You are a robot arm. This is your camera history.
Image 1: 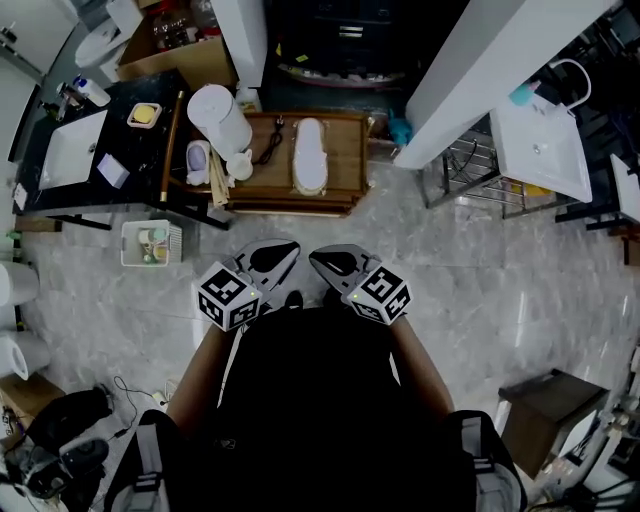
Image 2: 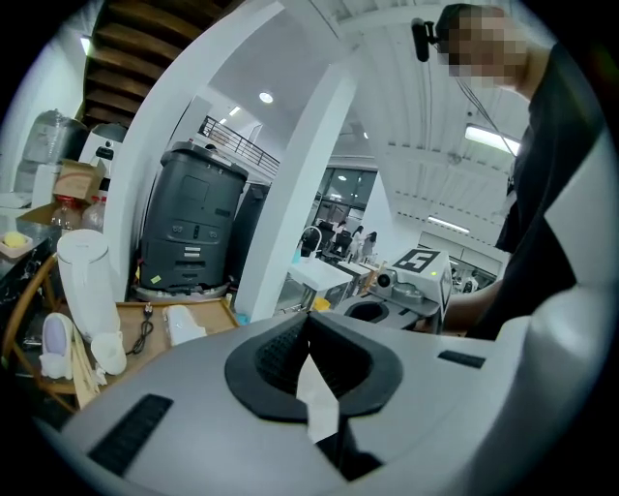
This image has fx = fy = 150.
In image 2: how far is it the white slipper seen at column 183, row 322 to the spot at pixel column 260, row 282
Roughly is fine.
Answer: 0.55m.
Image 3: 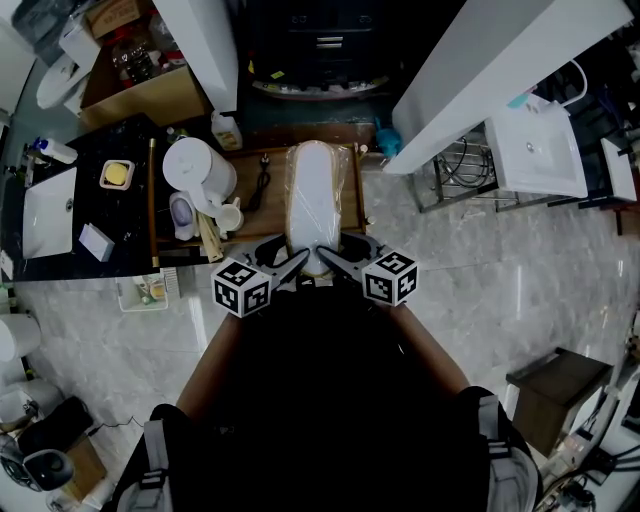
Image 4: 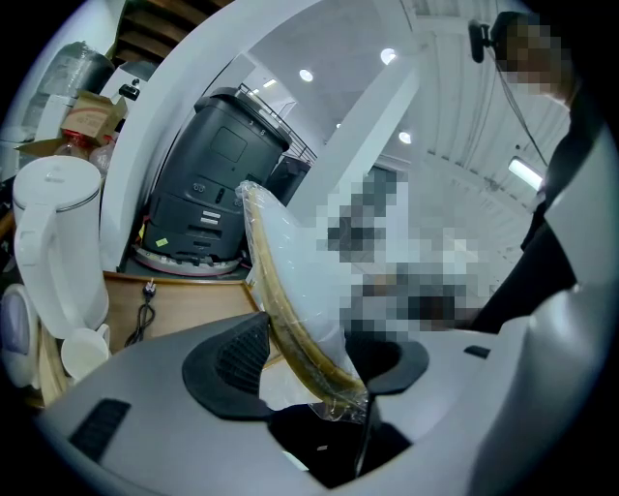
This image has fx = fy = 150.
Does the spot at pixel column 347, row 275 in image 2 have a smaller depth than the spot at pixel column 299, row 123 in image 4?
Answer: Yes.
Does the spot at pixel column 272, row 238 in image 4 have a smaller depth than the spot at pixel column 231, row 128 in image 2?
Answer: Yes.
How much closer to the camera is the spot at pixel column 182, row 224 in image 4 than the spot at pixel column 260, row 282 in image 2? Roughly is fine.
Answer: 0.28m.
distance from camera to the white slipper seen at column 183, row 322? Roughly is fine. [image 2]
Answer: 0.35m.
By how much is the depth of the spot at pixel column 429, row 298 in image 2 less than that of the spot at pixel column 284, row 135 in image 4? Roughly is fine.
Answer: 0.55m.
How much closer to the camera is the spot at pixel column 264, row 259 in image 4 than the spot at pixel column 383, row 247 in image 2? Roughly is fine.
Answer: 5.01m.
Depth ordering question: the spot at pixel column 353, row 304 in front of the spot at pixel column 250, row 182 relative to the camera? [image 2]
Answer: Yes.
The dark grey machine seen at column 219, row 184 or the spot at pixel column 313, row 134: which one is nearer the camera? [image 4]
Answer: The dark grey machine seen at column 219, row 184.
